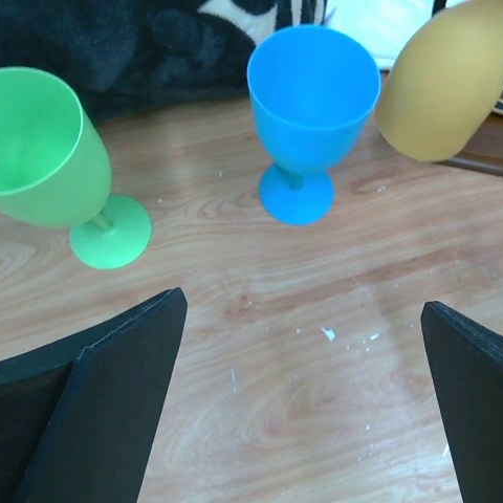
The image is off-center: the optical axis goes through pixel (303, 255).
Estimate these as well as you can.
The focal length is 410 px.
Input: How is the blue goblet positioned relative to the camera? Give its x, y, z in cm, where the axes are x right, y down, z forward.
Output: [0.8, -12.9, 30.2]
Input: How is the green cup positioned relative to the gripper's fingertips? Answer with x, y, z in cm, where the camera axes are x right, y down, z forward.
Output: [-19.5, -9.0, 14.6]
